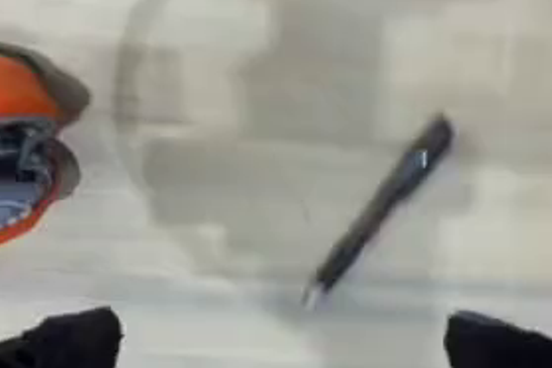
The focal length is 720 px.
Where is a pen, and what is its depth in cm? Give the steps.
Pixel: (434, 141)
Edge pixels: (303, 298), (450, 124)
Apparent span = √((450 - 303)² + (298 - 124)²) = 228 px
Actual span ≈ 13.9 cm
Distance = focal length · actual span / apparent span = 720 · 13.9 / 228 = 43.9 cm
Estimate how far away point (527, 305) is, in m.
0.483
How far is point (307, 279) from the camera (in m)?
0.458
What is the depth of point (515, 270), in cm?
47.3
